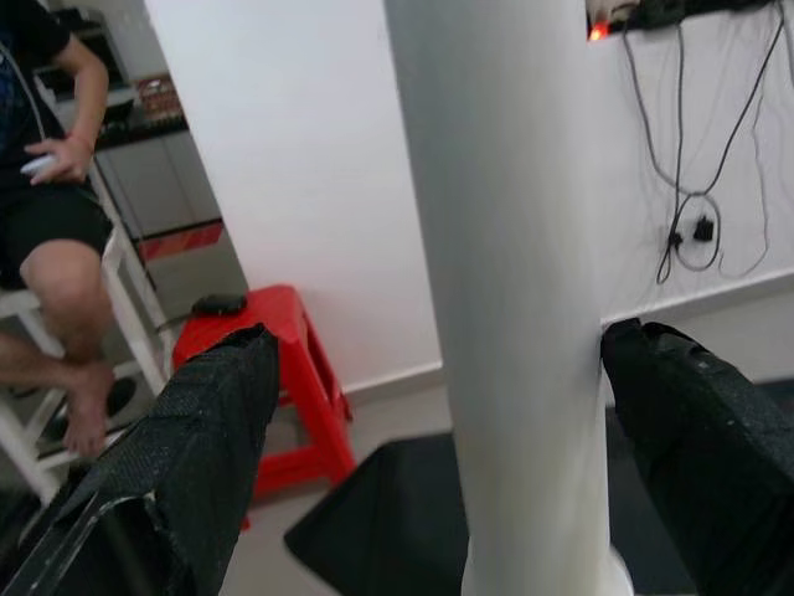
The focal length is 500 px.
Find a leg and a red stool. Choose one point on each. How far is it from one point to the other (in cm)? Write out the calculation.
Leg: at (508, 250), depth ≈ 8.7 cm
Red stool: at (295, 333), depth ≈ 96.6 cm
Difference across the image ≈ 23.9 cm
Depth difference = 96.6 - 8.7 = 87.9 cm
Total distance = √(difference across the image² + depth difference²) = √(23.9² + 87.9²) = 91.1 cm
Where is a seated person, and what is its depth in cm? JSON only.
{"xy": [49, 236], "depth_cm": 98.1}
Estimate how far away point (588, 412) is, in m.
0.102
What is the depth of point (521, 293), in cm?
9.0
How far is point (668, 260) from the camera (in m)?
1.306
